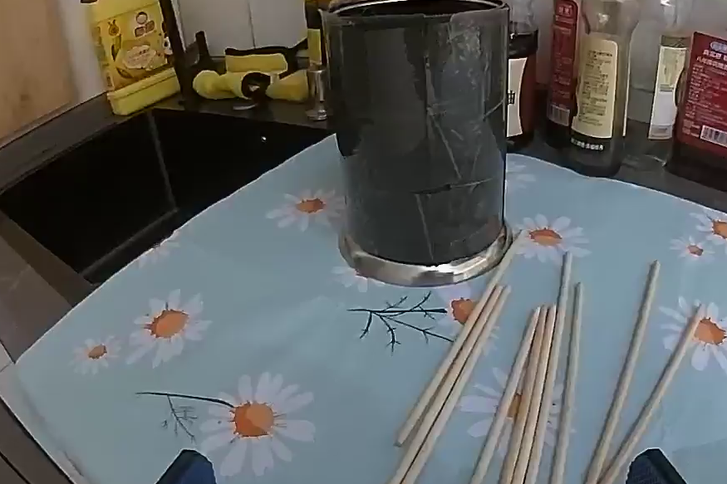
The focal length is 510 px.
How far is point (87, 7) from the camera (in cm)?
57.0
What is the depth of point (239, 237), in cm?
37.4
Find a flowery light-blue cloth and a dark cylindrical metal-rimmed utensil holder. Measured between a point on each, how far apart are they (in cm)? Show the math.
Flowery light-blue cloth: pixel (237, 342), depth ~ 28.9 cm
Dark cylindrical metal-rimmed utensil holder: pixel (417, 68), depth ~ 23.8 cm
Gap across the image ~ 17.6 cm
Depth gap = 28.9 - 23.8 = 5.1 cm
Distance = sqrt(gap across the image**2 + depth gap**2) = sqrt(17.6**2 + 5.1**2) = 18.3 cm
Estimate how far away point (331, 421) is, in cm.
24.5
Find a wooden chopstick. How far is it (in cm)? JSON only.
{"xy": [680, 353], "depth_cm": 26.5}
